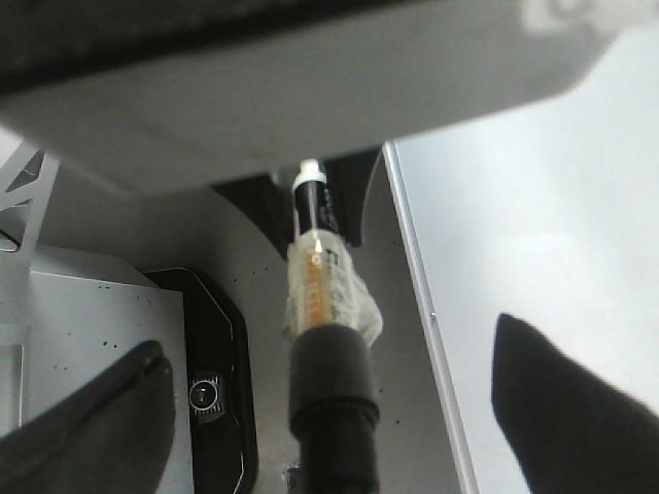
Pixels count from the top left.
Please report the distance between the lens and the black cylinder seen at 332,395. 10.3 cm
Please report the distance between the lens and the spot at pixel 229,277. 116.6 cm
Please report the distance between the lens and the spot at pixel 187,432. 85.4 cm
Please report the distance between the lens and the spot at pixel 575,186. 33.9 cm
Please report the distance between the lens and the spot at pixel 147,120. 7.0 cm
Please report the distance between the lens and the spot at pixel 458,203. 42.2 cm
